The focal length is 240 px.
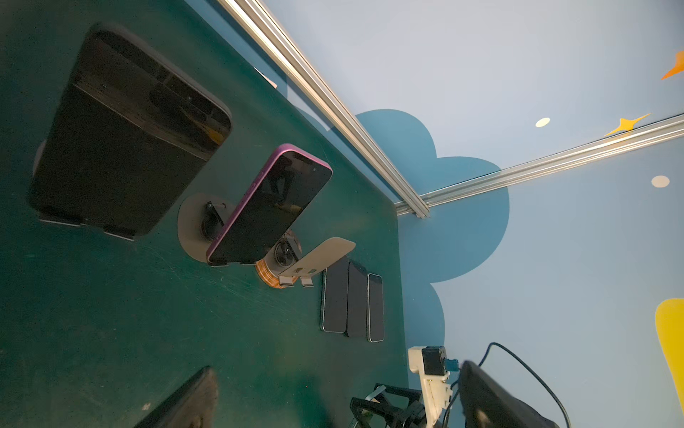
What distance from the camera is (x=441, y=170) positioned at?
676mm

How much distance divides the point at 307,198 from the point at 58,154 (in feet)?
0.560

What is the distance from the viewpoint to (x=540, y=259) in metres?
0.604

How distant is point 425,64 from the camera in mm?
407

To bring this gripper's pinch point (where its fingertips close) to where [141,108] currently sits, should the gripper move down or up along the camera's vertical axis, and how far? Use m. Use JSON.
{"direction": "up", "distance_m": 0.118}

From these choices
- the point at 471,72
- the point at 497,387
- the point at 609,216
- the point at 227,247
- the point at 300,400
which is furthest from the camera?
the point at 609,216

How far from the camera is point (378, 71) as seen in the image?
41.8 centimetres

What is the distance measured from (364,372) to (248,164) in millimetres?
439

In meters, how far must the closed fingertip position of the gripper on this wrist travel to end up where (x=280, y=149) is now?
0.154

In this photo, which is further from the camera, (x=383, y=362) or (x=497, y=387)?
(x=383, y=362)

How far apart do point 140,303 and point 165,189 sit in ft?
0.399

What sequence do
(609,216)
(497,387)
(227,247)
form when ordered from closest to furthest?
(497,387), (227,247), (609,216)

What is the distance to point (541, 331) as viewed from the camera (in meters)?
0.570

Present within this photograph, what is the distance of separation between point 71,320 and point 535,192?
89.7 cm

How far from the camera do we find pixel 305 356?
38.4cm

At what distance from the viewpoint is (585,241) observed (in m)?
0.565

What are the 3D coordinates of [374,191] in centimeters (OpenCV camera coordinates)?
(11.4, -12.5, 71.5)

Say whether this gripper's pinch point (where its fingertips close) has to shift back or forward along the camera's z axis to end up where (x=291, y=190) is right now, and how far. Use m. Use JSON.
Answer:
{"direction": "forward", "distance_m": 0.131}

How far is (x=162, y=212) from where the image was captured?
0.635 feet

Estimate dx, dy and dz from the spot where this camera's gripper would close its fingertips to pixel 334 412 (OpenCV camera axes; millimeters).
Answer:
(-3, 230, 319)

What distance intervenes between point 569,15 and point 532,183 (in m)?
0.408

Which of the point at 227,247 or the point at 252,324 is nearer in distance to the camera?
the point at 227,247

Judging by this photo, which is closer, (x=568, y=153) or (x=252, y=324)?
(x=252, y=324)

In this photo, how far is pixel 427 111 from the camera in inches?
19.43

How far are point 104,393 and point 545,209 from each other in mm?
876

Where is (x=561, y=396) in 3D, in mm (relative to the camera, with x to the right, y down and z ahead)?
(495, 324, 523)

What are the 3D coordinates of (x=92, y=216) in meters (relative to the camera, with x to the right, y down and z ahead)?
(-0.185, -0.015, 0.180)
